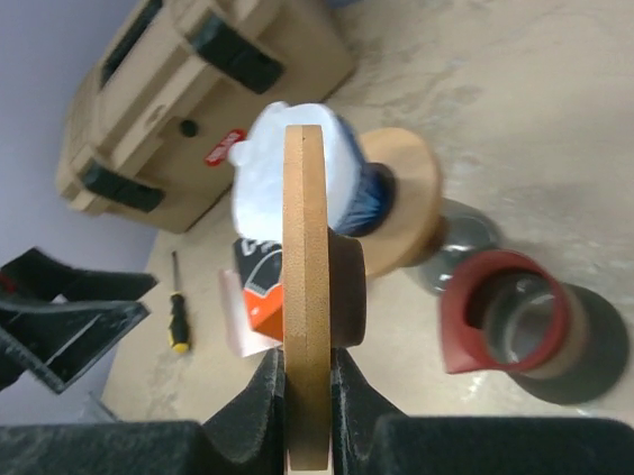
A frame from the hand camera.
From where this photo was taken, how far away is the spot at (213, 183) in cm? roughly 68.8 cm
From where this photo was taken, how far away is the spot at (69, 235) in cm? roughly 82.0 cm
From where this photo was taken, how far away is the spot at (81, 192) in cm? roughly 61.7 cm
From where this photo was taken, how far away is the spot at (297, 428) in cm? roughly 12.1 cm
